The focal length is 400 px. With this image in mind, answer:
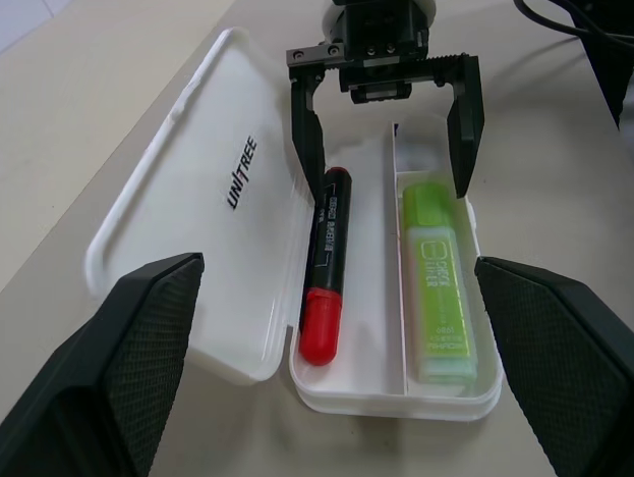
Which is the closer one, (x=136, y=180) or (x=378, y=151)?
(x=136, y=180)

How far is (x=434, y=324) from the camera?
182 millimetres

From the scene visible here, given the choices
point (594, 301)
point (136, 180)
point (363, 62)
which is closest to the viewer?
point (594, 301)

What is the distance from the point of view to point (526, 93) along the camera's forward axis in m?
0.29

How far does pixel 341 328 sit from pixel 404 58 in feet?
0.46

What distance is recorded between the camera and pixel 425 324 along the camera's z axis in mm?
184

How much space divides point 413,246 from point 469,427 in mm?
92

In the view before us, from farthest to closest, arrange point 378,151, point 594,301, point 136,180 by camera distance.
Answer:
point 378,151, point 136,180, point 594,301

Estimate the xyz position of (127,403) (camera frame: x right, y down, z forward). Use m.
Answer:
(-0.030, 0.026, 0.062)

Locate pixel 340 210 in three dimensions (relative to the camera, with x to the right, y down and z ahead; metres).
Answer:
(0.013, -0.016, 0.233)

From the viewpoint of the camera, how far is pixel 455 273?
7.85 inches

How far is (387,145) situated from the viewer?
280 mm

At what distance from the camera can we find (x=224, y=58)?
23.0 cm

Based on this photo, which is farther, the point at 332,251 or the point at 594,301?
the point at 332,251

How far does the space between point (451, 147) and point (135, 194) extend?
0.523 feet

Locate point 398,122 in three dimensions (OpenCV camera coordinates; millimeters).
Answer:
(60, -85, 296)

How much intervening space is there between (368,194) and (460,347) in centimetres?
11.3

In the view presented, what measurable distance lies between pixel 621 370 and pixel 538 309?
1.9 cm

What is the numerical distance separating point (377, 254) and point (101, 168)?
0.28 meters

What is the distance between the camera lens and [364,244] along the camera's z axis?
22.8 cm

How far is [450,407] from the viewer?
0.525 feet

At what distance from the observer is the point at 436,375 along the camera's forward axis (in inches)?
6.73
